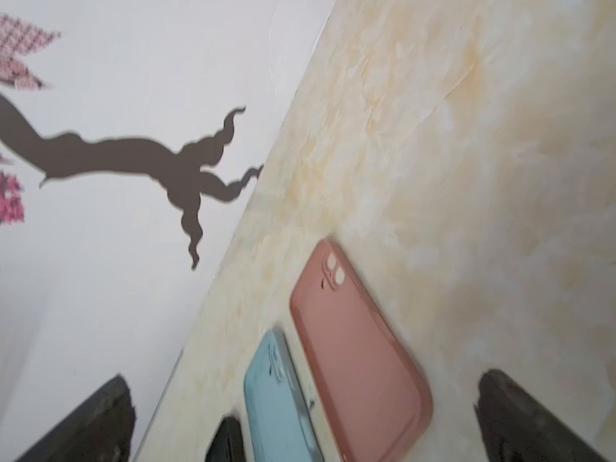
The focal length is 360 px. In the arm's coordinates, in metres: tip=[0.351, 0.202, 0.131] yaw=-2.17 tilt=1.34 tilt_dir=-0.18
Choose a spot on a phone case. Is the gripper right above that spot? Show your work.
Phone case: at (369, 382)
Where the gripper would land: (550, 413)
Offset right in the image ~ -0.103 m
Offset up in the image ~ 0.024 m
Image right, in the arm's axes = (cos(yaw), sin(yaw)) = (cos(-2.17), sin(-2.17)) = (-0.564, -0.826)
Image up, in the arm's axes = (-sin(yaw), cos(yaw)) = (0.826, -0.564)
Move = offset right * image right + offset up * image up = -0.103 * (-0.564, -0.826) + 0.024 * (0.826, -0.564) = (0.078, 0.072) m
New position = tip + move = (0.351, 0.202) + (0.078, 0.072) = (0.429, 0.274) m
Distance to move = sqrt(0.078**2 + 0.072**2) = 0.106 m
Lined up (within 0.02 m)? 0.106 >= 0.02, so no
